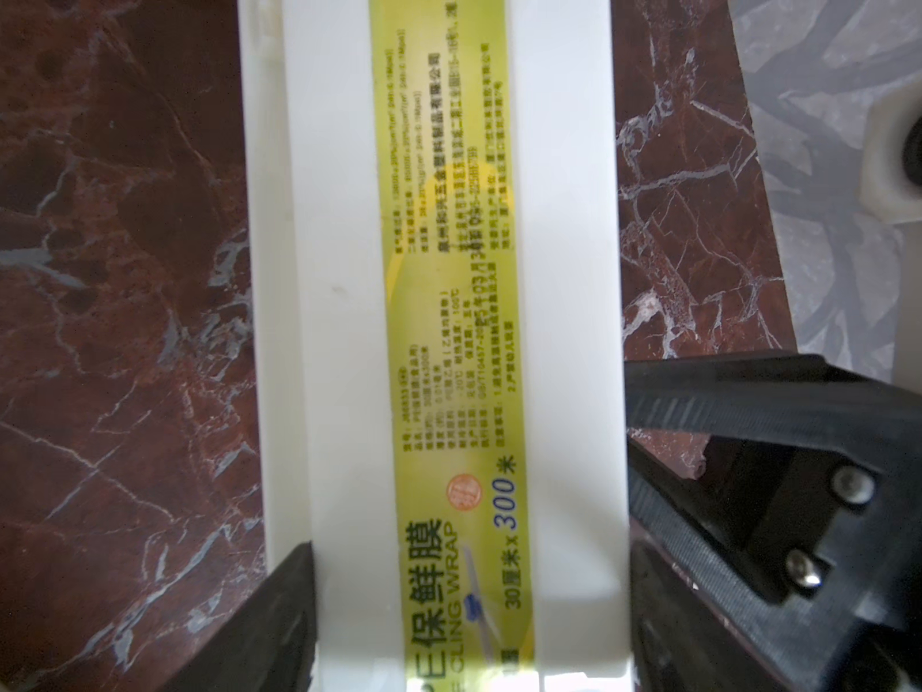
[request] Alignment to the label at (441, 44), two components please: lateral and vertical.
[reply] Adjust 7 mm to the left and 104 mm up.
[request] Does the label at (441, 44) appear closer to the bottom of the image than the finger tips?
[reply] No.
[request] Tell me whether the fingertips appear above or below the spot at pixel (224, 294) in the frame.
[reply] The fingertips appear below the spot at pixel (224, 294) in the frame.
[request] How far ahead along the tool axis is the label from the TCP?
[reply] 38 mm from the fingertips.
